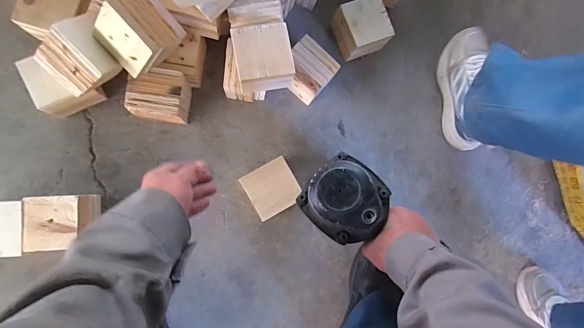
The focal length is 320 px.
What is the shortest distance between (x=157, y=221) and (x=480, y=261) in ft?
2.36

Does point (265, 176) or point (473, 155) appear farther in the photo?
point (473, 155)

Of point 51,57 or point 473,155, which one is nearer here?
point 51,57

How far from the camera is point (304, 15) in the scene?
2.388 feet

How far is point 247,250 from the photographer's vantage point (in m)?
0.67

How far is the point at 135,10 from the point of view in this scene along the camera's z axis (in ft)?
1.64

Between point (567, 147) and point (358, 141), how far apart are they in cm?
36.7

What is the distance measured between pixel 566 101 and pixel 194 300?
69.3 cm

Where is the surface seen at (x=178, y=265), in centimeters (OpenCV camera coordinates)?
(-13.9, 12.5, 39.5)

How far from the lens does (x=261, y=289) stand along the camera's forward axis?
0.66m

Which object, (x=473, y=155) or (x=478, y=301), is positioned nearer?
(x=478, y=301)

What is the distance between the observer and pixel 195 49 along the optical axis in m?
0.62

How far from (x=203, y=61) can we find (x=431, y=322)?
618 millimetres

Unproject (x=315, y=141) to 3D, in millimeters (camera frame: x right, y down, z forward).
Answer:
(53, -49, 704)

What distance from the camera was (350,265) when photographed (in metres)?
0.69

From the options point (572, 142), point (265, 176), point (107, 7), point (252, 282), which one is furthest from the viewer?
point (252, 282)

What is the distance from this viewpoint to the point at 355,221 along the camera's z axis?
39.6 centimetres

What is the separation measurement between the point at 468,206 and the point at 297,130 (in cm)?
43.5

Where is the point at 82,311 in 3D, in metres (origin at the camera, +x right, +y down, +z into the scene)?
(-0.174, 0.123, 0.268)

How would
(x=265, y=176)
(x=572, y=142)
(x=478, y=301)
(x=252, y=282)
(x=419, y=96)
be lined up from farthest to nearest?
1. (x=419, y=96)
2. (x=252, y=282)
3. (x=265, y=176)
4. (x=572, y=142)
5. (x=478, y=301)

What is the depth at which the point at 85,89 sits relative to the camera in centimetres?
55.8

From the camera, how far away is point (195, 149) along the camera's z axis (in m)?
0.68

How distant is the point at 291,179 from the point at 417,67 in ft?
1.35
